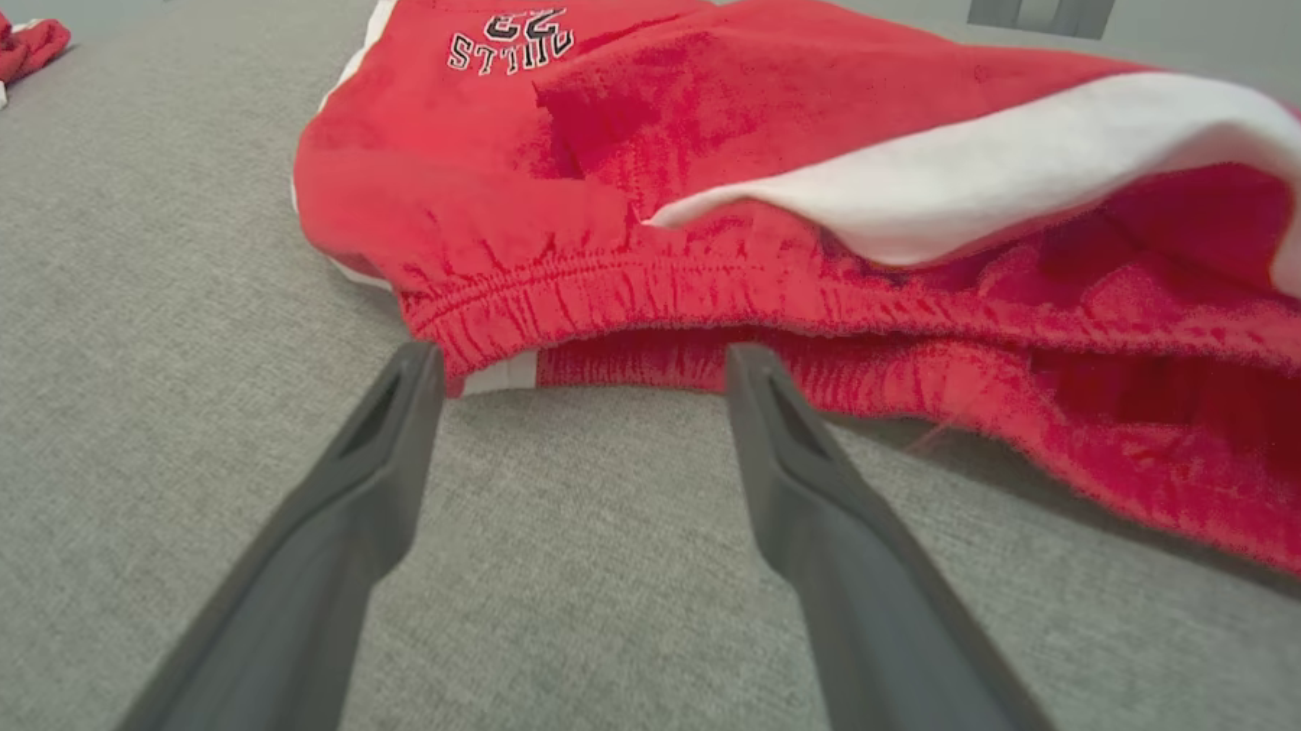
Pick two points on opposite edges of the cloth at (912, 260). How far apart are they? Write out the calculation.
True size ≈ 8.4 cm
Opposite edges: (877, 415), (963, 45)
Apparent size = sqrt((963 - 877)^2 + (415 - 45)^2) = 380 px
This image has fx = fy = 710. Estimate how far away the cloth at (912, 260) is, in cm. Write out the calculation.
Depth = focal length * true size / apparent size = 710 * 8.4 / 380 = 15.7 cm
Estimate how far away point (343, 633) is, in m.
0.071
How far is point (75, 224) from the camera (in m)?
0.276
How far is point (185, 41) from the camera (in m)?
0.420
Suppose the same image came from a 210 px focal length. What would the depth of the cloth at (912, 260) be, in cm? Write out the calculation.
Depth = focal length * true size / apparent size = 210 * 8.4 / 380 = 4.6 cm
